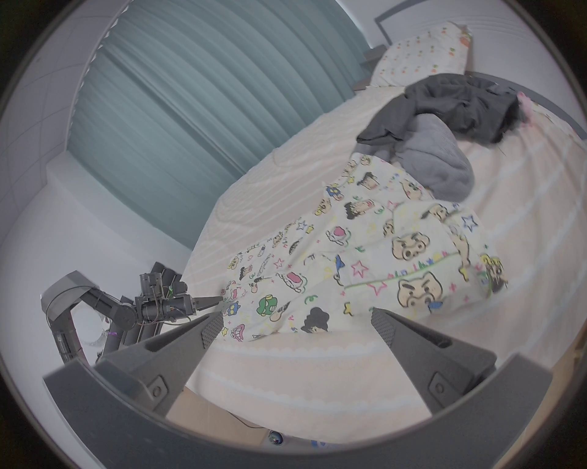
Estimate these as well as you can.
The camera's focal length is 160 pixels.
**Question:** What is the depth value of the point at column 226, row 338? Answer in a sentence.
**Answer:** From where the picture was taken, the point at column 226, row 338 is about 29.8 centimeters away.

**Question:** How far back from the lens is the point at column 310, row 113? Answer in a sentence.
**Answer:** The camera is separated from the point at column 310, row 113 by 119.7 centimeters.

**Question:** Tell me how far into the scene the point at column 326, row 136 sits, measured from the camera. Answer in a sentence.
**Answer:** The point at column 326, row 136 appears at a camera distance of 66.3 centimeters.

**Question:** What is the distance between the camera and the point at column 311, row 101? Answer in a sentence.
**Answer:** Along the camera's viewing axis, the point at column 311, row 101 is 112.0 centimeters out.

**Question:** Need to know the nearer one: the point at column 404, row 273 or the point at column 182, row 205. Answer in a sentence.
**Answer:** Between the point at column 404, row 273 and the point at column 182, row 205, the one that comes first in depth is the point at column 404, row 273.

